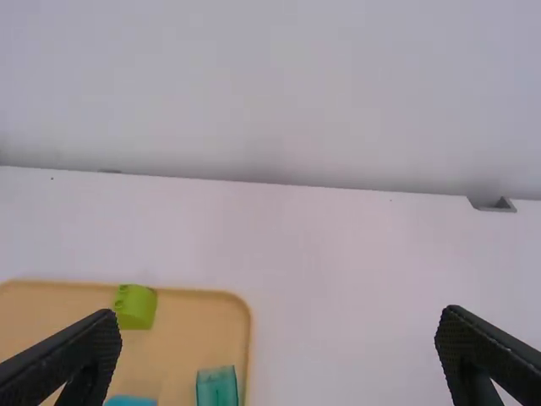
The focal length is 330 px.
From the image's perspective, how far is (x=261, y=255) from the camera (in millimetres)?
397

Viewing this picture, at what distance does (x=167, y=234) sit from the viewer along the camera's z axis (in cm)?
40.9

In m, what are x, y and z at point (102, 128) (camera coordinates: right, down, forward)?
(-0.245, -0.108, 0.459)

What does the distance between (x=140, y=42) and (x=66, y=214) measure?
0.234 m

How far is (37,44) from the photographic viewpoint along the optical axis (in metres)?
0.381

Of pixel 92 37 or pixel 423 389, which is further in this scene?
pixel 92 37

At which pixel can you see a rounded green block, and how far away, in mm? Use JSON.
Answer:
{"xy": [134, 305], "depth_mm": 309}

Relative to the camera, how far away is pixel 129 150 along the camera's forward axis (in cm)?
48.3

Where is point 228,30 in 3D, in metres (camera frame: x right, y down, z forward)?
(-0.056, -0.199, 0.372)

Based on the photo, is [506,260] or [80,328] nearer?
[80,328]

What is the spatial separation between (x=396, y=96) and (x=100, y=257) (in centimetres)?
41.3

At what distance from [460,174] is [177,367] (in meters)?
0.470

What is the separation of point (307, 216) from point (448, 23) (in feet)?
0.914

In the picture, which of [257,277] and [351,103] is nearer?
[257,277]

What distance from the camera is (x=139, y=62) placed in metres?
0.395

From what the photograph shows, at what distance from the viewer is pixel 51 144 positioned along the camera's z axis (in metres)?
0.476

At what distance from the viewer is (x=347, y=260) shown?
0.399 meters

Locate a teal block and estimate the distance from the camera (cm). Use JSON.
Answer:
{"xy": [218, 386], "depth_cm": 27.6}

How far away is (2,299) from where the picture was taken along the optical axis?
1.075 ft
